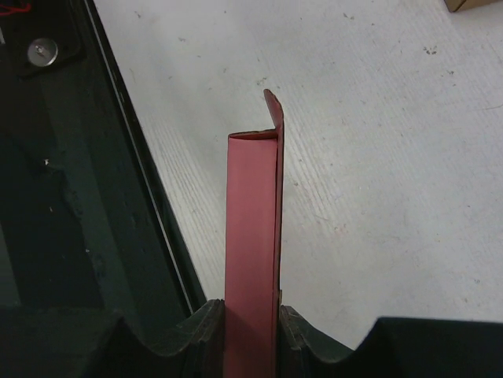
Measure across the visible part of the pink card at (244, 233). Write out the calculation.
Real span ≈ 2.2 cm
Endpoints: (226, 233), (279, 234)
Apparent span = √((279 − 226)² + (234 − 233)²) = 53 px
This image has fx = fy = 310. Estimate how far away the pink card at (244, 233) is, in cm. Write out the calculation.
Depth = focal length × real span ÷ apparent span = 310 × 2.2 ÷ 53 = 12.9 cm
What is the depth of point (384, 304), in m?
0.24
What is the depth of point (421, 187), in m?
0.25
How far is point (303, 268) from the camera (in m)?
0.25
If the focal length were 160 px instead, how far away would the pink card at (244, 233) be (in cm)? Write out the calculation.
Depth = focal length × real span ÷ apparent span = 160 × 2.2 ÷ 53 = 6.6 cm
